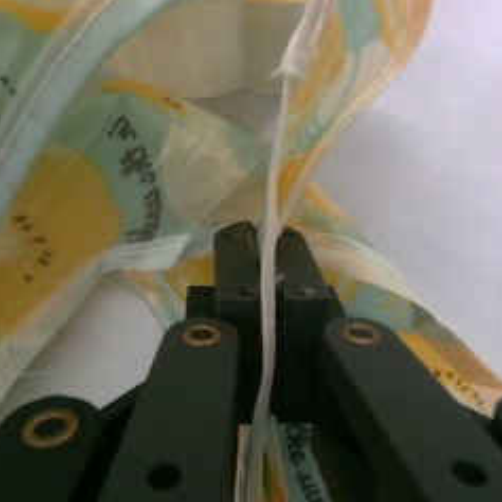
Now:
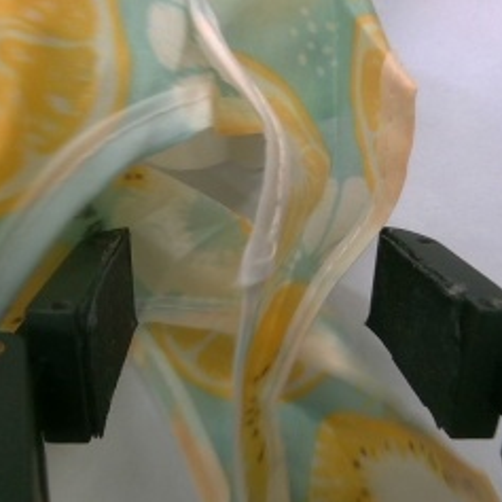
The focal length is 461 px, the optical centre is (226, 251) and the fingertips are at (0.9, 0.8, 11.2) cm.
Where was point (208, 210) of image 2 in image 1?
[242, 137]
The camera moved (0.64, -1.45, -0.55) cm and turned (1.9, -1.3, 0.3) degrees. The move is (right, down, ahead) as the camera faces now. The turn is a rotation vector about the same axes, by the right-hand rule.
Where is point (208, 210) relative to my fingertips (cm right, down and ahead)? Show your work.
In image 1: (242, 137)
Lens distortion: small
Corrected for the turn = (242, 137) rotated by (-1.9, 1.3, -0.3) degrees = (252, 153)
Parallax in y = 153 - 210 = -57 px
Pixels from centre = 153 - 251 = -98 px
Depth = (focal length × move down - pixels from centre × move ahead) / parallax = (461 × (-1.45) - (-98) × (-0.55)) / (-57) = (-668.45 - 53.9) / (-57) = -722.35 / (-57) = 12.7 cm
Right of the camera = (x - centre x) × depth / focal length = (208 - 226) × 12.7 / 461 = -0.5 cm
Down from the camera = (y - centre y) × depth / focal length = (210 - 251) × 12.7 / 461 = -1.1 cm
From the fingertips = (right, down, depth) - fingertips = (-0.5, -1.1, 12.7) - (0.9, 0.8, 11.2) = (-1.4, -1.9, 1.5) cm
Would the fingertips close on that exact spot? no
